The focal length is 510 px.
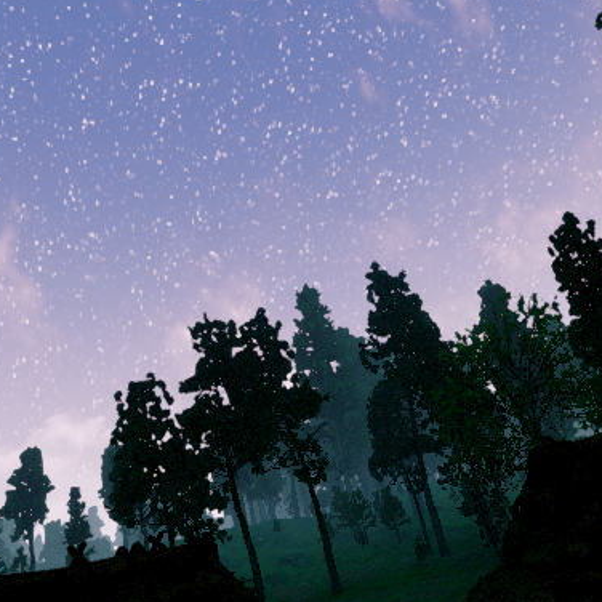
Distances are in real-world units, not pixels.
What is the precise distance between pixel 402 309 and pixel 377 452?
21.2 m

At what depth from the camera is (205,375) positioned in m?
63.5

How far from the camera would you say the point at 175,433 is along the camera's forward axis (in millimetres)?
57768

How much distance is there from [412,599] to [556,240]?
33202 mm

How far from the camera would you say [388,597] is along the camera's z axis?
43.9 meters

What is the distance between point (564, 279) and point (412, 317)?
34270 mm

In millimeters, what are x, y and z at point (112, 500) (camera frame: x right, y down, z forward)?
(-19873, 21251, 55234)

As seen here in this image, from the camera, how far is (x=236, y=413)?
64.4m

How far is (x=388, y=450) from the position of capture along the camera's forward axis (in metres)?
69.1

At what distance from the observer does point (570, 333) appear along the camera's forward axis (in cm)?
3917

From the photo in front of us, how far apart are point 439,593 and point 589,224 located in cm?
3363

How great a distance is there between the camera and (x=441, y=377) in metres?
65.7

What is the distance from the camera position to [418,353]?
233 ft

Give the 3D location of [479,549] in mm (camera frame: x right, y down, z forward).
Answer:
(22659, 31797, 60667)

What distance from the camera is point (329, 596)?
184 feet

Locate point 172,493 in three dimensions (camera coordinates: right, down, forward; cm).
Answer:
(-1735, 2615, 6946)
